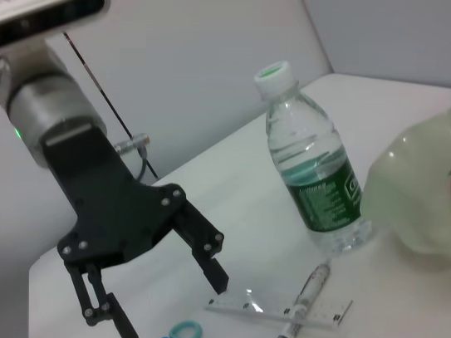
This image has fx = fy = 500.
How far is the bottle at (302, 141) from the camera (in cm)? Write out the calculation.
Physical size ≈ 17.9 cm
Edge pixels: (266, 68), (355, 247)
Size in pixels = √((355 − 266)² + (247 − 68)²) = 200 px
Depth = focal length × physical size / size in pixels = 500 × 17.9 / 200 = 44.8 cm
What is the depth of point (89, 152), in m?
0.349
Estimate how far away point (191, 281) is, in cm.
54.3
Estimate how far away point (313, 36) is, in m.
0.839
